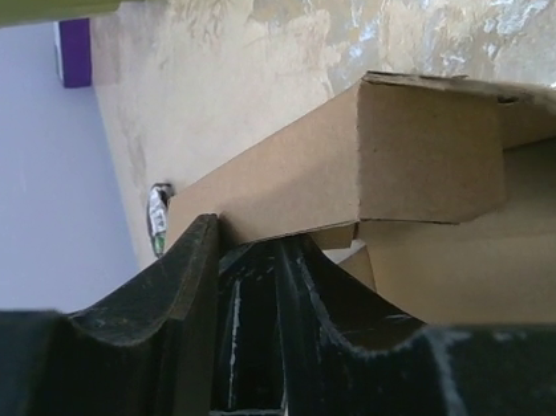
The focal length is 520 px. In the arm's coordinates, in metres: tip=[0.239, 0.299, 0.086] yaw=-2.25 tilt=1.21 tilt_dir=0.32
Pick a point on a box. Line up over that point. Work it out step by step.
Box: at (515, 180)
Spot straight below the gripper: (448, 187)
Gap right in the picture ≈ 0.024 m
Gap up in the picture ≈ 0.012 m
Picture right, in the arm's axes = (cos(yaw), sin(yaw)) = (cos(-2.25), sin(-2.25)) = (-0.628, -0.778)
Picture up, in the arm's axes = (-sin(yaw), cos(yaw)) = (0.778, -0.628)
Move = gap right * picture right + gap up * picture up = 0.024 * (-0.628, -0.778) + 0.012 * (0.778, -0.628) = (-0.006, -0.026) m
Goal = tip + move = (0.239, 0.299) + (-0.006, -0.026) = (0.233, 0.273) m
Length of the move = sqrt((-0.006)^2 + (-0.026)^2) = 0.027 m
Lined up already (within 0.02 m)? 0.027 >= 0.02, so no
